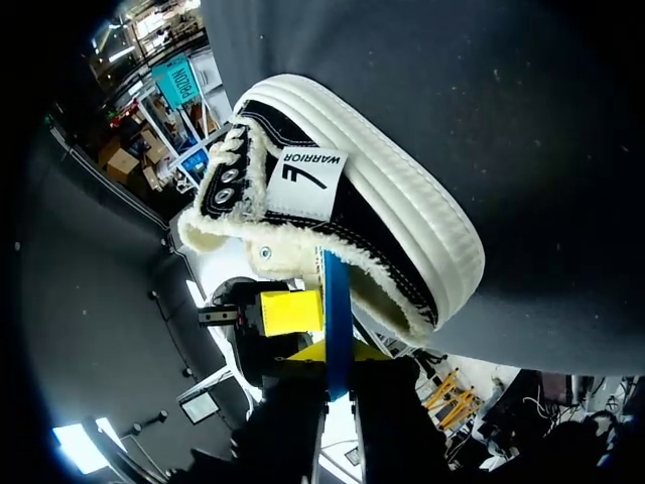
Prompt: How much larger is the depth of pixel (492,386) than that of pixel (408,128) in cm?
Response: The range offset of pixel (492,386) beyond pixel (408,128) is 148.8 cm.

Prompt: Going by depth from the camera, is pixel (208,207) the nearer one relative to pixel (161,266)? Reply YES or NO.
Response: YES

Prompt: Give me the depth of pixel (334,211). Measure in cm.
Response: The depth of pixel (334,211) is 8.8 cm.

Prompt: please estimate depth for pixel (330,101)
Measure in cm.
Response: The distance between the camera and pixel (330,101) comes out to 10.4 cm.

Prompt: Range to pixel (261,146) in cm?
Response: The camera sees pixel (261,146) at a depth of 11.0 cm.

